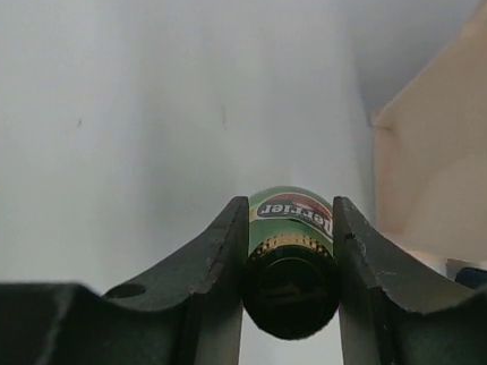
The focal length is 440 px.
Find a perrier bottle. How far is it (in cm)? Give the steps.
Pixel: (297, 266)
Edges: (246, 262), (334, 262)
Span in the image = 334 - 246 = 88 px
True span ≈ 1.8 cm
Depth = focal length × true span / span in the image = 440 × 1.8 / 88 = 9.0 cm
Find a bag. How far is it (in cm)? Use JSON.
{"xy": [480, 142], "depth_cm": 27.6}
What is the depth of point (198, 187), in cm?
42.3
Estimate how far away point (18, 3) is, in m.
0.443
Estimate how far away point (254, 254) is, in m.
0.094
